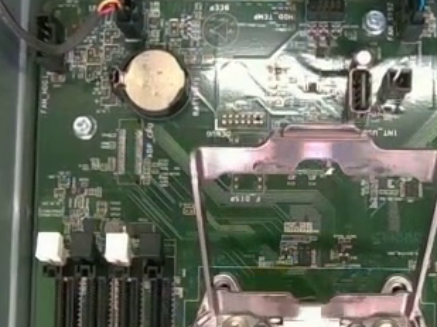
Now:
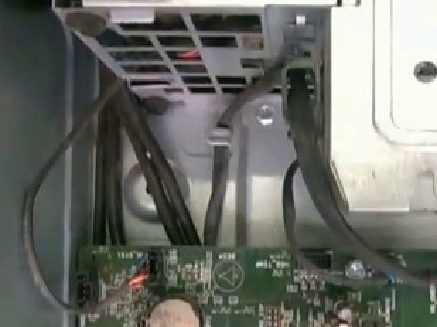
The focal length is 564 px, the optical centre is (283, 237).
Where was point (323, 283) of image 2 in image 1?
[335, 39]
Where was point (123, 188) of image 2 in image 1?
out of view
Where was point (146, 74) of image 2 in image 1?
out of view
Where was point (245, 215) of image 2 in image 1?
out of view
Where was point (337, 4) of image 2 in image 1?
out of view
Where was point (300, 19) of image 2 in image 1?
out of view
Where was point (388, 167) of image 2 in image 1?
out of view
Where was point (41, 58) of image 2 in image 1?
out of view
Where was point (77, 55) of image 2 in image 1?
out of view
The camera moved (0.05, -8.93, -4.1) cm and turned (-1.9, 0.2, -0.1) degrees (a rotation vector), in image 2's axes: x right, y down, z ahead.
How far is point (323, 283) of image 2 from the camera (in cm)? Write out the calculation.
Same point in image 1: (335, 39)
Lens distortion: small
Corrected for the turn = (335, 39) rotated by (1.9, -0.2, 0.1) degrees = (334, 18)
Parallax in y = 18 - 283 = -265 px
Pixels from centre = 18 - 237 = -219 px
Depth = (focal length * move down - pixels from centre * move ahead) / parallax = (564 * (-8.93) - (-219) * (-4.1)) / (-265) = (-5036.52 - 897.9) / (-265) = -5934.42 / (-265) = 22.4 cm
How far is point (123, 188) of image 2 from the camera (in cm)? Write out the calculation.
Same point in image 1: out of view, so can't triangulate
Depth by eye: about 24.0 cm
